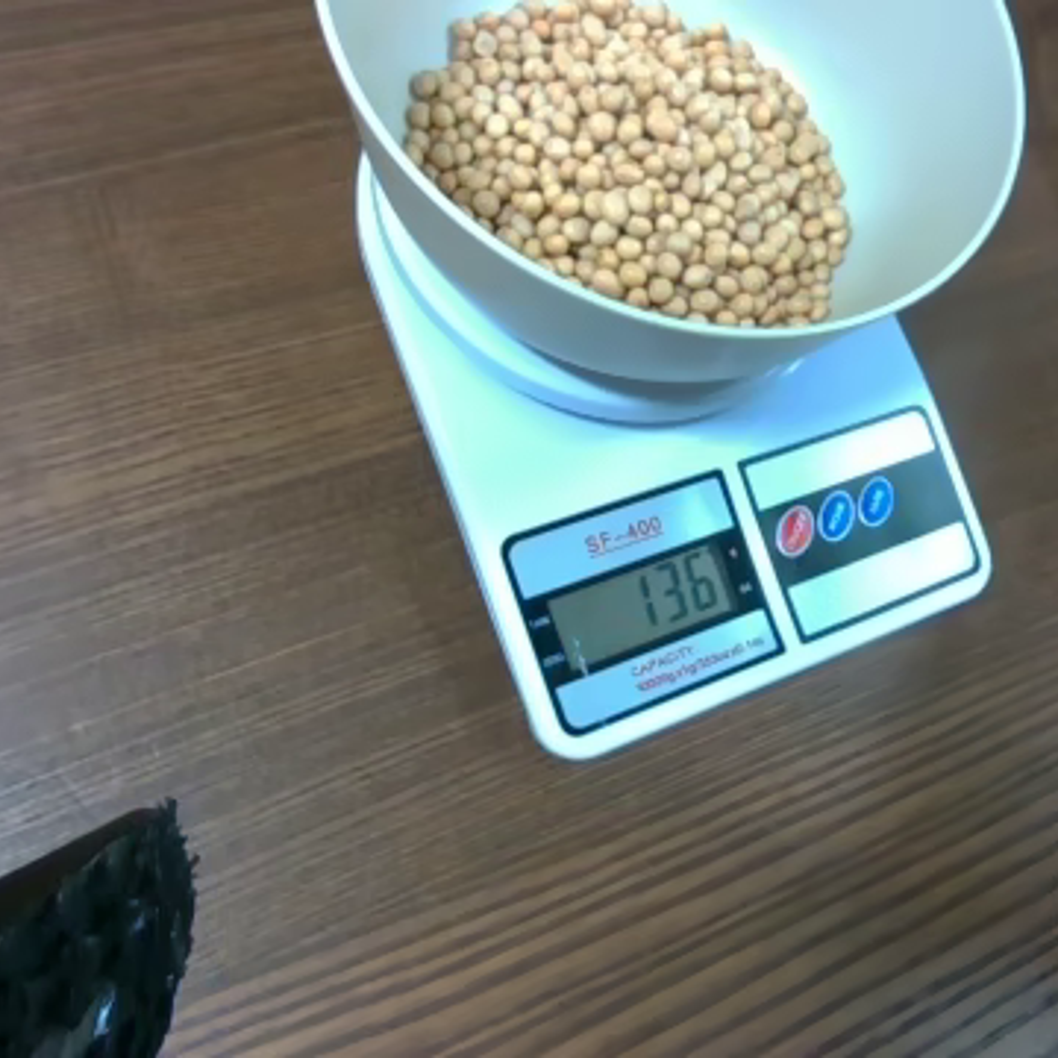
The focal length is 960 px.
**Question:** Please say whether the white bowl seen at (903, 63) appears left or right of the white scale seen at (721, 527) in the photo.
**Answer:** Right.

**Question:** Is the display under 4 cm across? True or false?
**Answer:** True.

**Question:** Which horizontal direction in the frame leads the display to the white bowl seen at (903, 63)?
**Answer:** Right.

